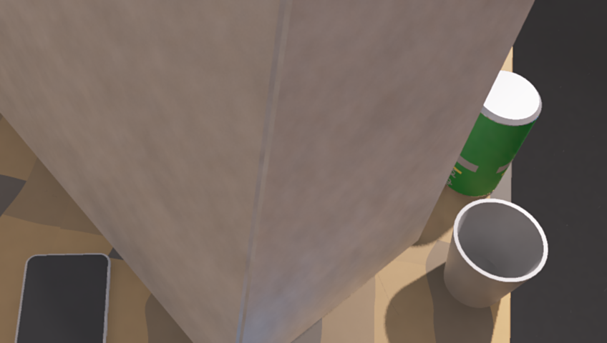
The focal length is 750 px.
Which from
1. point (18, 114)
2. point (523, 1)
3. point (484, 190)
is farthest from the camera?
point (484, 190)

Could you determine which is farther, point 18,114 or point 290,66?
point 18,114

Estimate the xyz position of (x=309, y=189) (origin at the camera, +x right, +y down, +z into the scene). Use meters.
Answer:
(0.003, 0.010, 0.429)

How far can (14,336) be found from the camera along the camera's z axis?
2.023ft

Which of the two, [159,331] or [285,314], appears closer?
[285,314]

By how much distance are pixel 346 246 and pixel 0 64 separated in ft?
1.12

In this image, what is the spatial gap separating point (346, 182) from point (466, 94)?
0.12 metres

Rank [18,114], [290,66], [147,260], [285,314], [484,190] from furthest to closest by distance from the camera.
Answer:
[484,190]
[18,114]
[147,260]
[285,314]
[290,66]

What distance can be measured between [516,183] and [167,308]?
1.31 metres

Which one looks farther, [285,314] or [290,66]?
[285,314]

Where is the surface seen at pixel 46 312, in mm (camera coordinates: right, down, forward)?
(-213, 117, 623)

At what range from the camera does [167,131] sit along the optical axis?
436 mm

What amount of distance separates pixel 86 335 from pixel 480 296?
337 millimetres

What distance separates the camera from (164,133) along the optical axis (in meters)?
0.44

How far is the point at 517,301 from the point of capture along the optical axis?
160.2 centimetres

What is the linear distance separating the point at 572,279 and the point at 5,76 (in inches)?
53.05

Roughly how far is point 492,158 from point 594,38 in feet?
5.30

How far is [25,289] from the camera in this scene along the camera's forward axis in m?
0.63

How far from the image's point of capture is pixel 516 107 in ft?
2.20

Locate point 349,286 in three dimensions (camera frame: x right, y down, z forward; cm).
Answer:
(4.0, 10.1, 65.6)

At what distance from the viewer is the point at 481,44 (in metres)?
0.47

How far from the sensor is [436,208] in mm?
746

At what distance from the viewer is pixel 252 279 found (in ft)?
1.53
